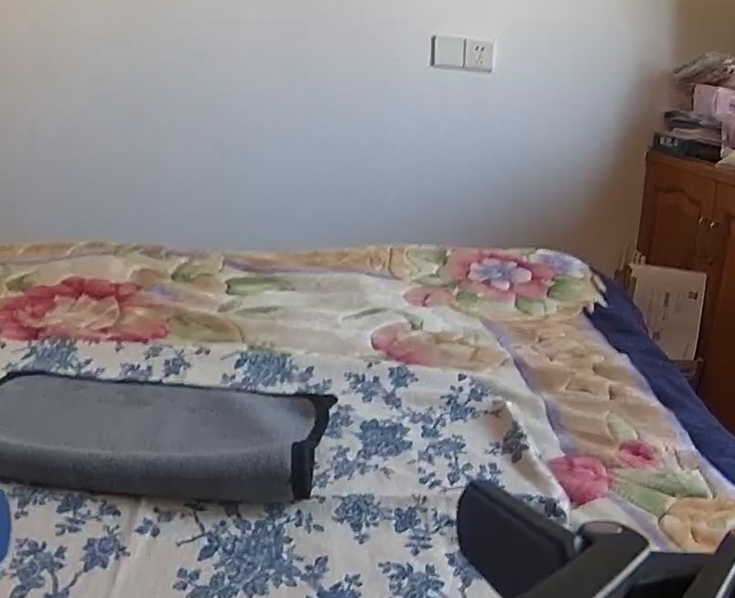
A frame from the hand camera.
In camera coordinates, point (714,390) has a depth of one hundred forty-four centimetres.
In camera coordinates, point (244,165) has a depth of one hundred seventy-six centimetres.
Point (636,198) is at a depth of one hundred eighty-six centimetres.
